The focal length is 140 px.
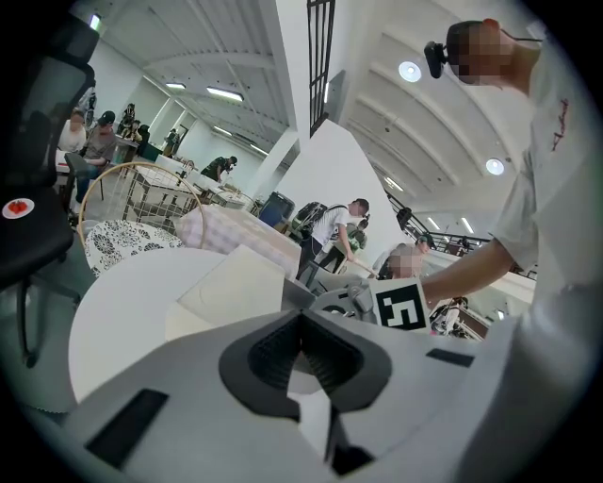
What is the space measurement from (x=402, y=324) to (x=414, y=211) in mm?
8134

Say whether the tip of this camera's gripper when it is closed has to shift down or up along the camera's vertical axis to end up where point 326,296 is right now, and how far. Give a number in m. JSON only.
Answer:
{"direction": "down", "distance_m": 0.038}

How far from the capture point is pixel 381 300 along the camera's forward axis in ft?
0.50

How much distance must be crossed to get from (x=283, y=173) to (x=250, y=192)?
3.15 m

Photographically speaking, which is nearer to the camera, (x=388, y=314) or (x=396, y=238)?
(x=388, y=314)

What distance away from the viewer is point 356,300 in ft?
0.56

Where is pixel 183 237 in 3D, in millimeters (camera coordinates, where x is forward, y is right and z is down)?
(643, -632, -14)

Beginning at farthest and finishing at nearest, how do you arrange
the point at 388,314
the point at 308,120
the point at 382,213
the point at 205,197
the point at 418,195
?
the point at 418,195
the point at 382,213
the point at 308,120
the point at 205,197
the point at 388,314

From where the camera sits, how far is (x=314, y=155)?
10.936 feet

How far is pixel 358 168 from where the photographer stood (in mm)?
3272

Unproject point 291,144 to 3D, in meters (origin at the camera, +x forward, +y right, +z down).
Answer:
(2.665, -0.183, -1.996)

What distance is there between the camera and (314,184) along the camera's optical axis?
3405mm

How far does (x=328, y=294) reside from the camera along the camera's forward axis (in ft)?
0.71

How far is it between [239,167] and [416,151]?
7.05 m

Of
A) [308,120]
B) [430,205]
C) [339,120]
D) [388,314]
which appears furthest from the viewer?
[430,205]

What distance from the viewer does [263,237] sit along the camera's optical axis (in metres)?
0.85

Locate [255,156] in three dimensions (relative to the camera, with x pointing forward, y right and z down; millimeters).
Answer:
(5049, -1766, -3325)

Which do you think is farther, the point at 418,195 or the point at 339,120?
the point at 418,195

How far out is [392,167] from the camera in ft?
18.52

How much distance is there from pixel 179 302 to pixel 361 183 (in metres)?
3.90

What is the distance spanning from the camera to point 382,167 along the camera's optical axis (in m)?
5.87

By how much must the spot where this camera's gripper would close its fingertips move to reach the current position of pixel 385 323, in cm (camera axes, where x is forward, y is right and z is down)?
(3.2, 9.4, 4.7)

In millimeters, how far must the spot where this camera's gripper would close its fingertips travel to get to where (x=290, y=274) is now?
580

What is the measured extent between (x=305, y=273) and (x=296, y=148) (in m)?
3.38

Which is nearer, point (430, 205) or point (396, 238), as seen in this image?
point (396, 238)

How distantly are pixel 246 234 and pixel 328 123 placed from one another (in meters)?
4.15

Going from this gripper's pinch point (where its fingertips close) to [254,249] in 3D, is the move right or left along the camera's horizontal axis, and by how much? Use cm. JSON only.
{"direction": "left", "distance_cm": 23.0}
